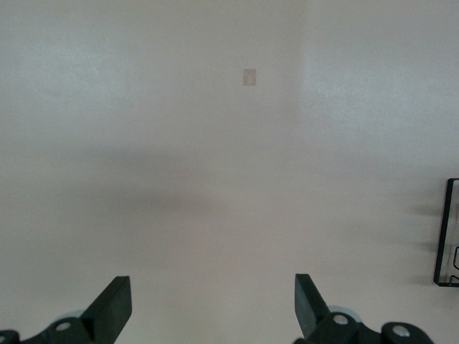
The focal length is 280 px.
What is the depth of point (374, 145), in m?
0.530
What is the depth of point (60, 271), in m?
0.618
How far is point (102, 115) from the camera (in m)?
0.548
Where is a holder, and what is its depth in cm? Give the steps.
Location: (446, 236)
Edges: (446, 184), (446, 287)
Size in the image = 287 − 184 = 103 px
Real size ≈ 21.6 cm
Depth = focal length × real size ÷ size in the image = 280 × 21.6 ÷ 103 = 58.7 cm
